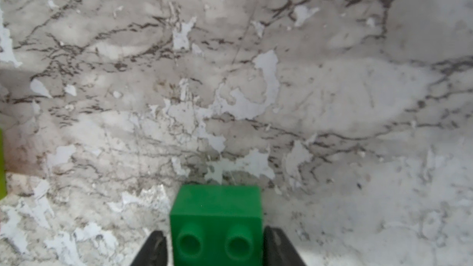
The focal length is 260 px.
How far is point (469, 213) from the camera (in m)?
0.095
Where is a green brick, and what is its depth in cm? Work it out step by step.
Position in the image: (216, 213)
Opposite edges: (172, 244), (262, 244)
Size in pixels = 262 - 172 = 90 px
Physical size ~ 2.9 cm
Distance = focal length * physical size / size in pixels = 260 * 2.9 / 90 = 8.4 cm
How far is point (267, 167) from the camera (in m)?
0.100
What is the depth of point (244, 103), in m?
0.097
